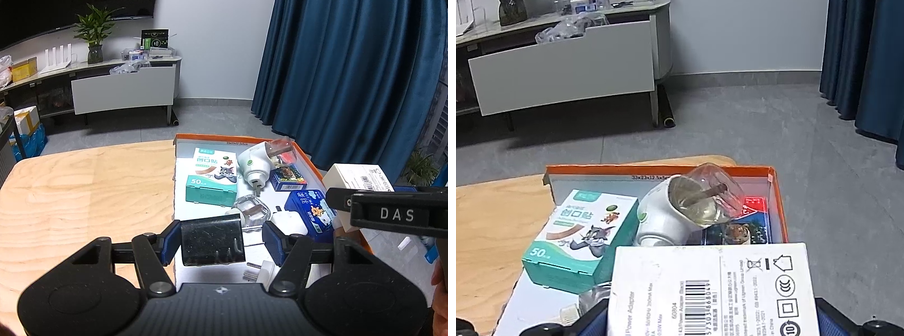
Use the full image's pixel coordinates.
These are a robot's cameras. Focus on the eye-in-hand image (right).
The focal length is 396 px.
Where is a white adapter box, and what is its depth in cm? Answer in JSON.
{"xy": [713, 317], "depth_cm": 12.1}
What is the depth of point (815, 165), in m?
1.217
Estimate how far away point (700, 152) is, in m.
1.279
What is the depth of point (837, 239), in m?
0.943
